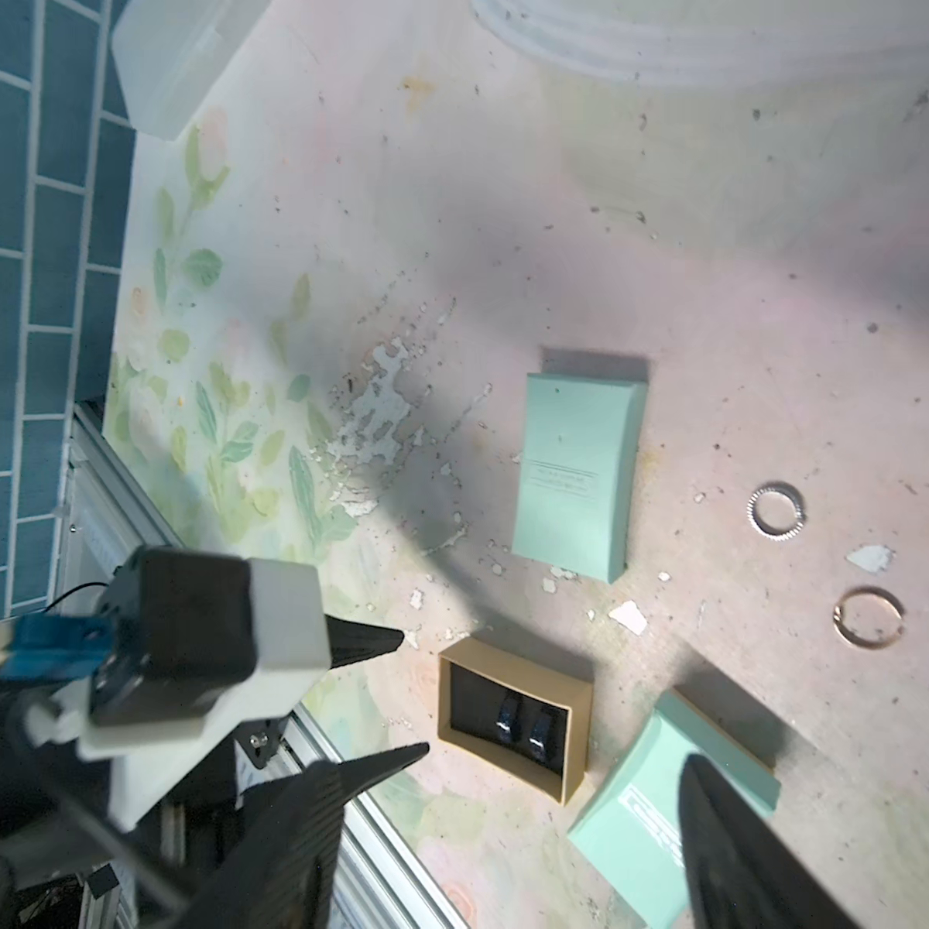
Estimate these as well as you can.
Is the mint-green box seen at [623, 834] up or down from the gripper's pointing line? down
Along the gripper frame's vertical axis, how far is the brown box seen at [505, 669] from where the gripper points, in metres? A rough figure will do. down by 0.11 metres
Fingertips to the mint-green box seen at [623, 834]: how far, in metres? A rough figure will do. 0.16 metres
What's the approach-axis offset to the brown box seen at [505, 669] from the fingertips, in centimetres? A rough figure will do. 13 centimetres
